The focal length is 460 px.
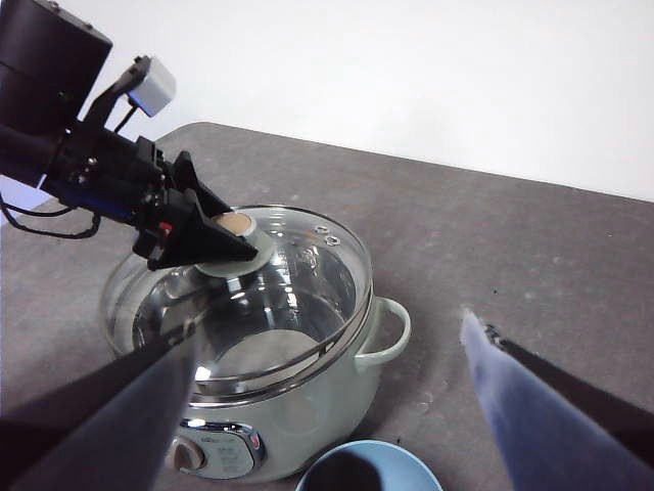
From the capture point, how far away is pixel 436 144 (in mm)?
834

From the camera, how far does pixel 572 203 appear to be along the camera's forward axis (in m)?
0.715

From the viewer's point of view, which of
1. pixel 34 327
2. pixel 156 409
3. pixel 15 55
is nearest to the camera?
pixel 156 409

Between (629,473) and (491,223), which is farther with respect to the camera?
(491,223)

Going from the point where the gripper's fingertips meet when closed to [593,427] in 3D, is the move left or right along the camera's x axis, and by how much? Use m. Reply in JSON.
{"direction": "right", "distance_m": 0.045}

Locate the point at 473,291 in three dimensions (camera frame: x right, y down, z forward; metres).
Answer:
(0.177, 0.060, 0.588)

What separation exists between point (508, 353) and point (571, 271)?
0.558 metres

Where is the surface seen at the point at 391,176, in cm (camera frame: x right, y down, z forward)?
(10.2, -12.2, 82.8)

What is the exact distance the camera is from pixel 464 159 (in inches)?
32.38

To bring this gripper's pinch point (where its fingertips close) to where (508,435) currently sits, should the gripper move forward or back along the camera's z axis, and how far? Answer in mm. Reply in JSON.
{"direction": "back", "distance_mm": 26}

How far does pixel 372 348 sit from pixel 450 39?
1.781ft

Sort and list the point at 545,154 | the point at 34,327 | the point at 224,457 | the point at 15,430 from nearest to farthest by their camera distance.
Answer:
the point at 15,430 < the point at 224,457 < the point at 34,327 < the point at 545,154

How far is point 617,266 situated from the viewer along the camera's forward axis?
1.963ft

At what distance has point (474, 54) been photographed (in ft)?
2.338

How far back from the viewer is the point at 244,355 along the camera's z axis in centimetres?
51.6

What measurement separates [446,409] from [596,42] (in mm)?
525

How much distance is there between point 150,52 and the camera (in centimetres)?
104.5

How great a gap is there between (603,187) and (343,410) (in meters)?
0.582

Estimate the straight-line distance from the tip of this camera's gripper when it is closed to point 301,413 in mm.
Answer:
251

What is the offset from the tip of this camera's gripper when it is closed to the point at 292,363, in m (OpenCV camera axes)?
(-0.033, 0.067, 0.224)

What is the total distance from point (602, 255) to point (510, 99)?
276 millimetres

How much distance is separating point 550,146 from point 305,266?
47.8 cm

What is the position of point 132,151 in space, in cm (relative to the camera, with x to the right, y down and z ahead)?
(-14.3, -6.5, 32.7)

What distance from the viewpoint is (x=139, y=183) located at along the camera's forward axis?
32.5cm

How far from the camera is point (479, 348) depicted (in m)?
0.121

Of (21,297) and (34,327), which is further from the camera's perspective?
(21,297)

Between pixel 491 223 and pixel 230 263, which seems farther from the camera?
pixel 491 223
